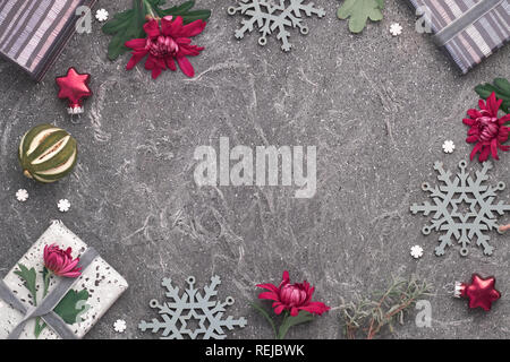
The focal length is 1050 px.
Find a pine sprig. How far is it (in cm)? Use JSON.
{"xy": [382, 309], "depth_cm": 100.9}
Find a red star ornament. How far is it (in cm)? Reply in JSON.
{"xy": [478, 292], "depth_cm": 99.6}
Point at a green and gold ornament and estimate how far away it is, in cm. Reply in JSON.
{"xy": [48, 153], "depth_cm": 95.6}
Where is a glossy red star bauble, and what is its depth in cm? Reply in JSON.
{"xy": [74, 89], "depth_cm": 99.5}
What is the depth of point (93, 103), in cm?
101.4
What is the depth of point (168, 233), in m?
1.010
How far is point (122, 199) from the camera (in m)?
1.011
